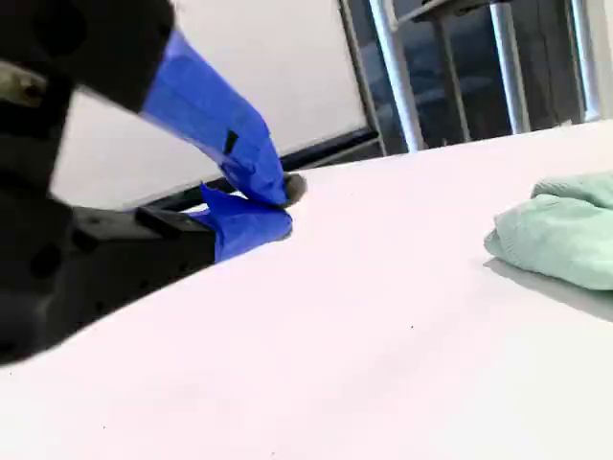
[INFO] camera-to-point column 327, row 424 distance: 11.1 cm
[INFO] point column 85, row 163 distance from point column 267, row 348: 61.5 cm
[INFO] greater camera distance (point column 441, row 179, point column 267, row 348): Point column 441, row 179
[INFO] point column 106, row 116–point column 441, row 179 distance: 57.6 cm
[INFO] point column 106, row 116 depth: 63.8 cm
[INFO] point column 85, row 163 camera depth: 63.1 cm
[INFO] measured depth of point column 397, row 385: 11.6 cm
